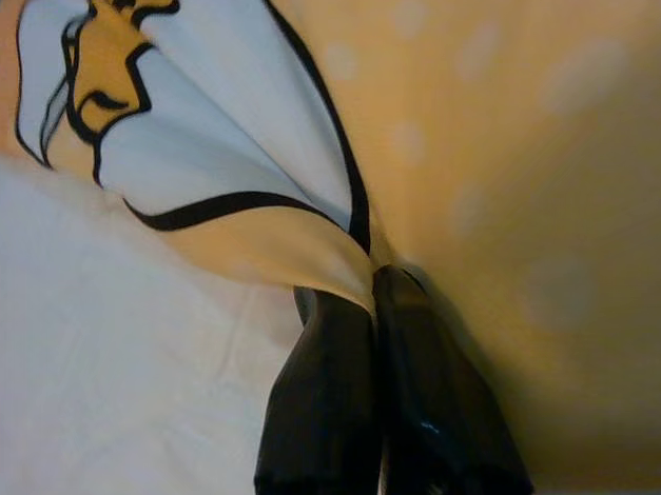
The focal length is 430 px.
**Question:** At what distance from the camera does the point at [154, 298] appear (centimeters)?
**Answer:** 16.3 centimetres

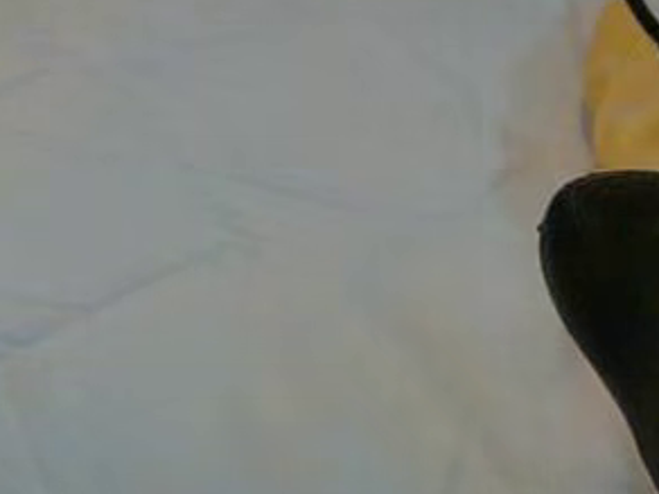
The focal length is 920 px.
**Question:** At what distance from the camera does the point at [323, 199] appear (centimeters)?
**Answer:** 31.2 centimetres

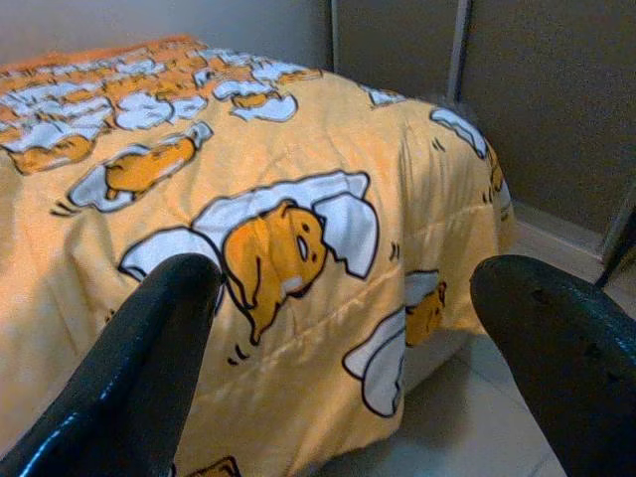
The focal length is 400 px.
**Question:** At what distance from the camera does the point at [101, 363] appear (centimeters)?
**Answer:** 6.1 centimetres

